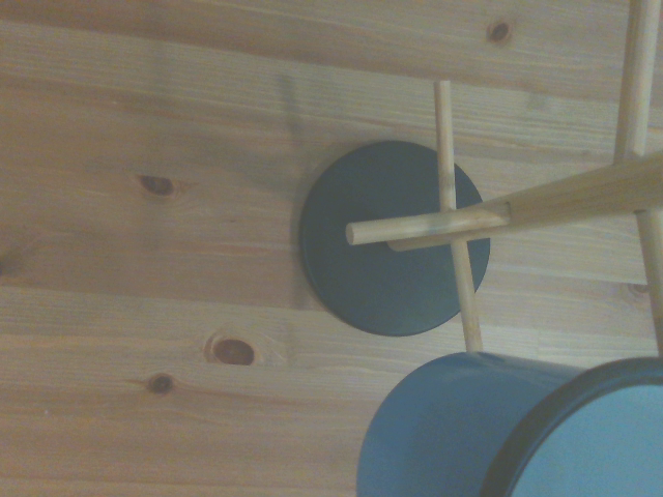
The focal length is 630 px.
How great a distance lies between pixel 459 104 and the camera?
1.723ft

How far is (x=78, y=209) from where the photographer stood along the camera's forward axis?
1.557 ft

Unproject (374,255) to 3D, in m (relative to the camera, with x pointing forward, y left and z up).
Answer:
(0.495, -0.036, 0.001)

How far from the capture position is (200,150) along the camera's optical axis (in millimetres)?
490

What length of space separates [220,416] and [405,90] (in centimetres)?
30.1

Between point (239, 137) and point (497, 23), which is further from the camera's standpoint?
point (497, 23)

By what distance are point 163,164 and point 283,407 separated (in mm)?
212

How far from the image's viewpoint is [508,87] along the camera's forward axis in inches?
20.97

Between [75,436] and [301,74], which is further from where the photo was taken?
[301,74]

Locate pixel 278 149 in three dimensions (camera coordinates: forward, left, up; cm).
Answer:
(49.9, 4.0, 8.5)

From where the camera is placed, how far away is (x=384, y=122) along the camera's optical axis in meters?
0.51

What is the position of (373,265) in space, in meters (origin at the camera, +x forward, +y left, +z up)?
(0.495, -0.036, -0.007)

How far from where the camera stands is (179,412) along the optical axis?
0.48 meters

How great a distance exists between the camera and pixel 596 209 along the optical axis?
0.785 feet

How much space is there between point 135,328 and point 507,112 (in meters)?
0.35

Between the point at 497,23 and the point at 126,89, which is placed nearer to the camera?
the point at 126,89

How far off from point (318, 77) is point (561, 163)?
219mm

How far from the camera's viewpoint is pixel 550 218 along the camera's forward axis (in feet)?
0.88

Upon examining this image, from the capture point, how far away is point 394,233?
10.83 inches

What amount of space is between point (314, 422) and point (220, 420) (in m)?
0.07

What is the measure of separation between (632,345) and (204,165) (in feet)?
1.28
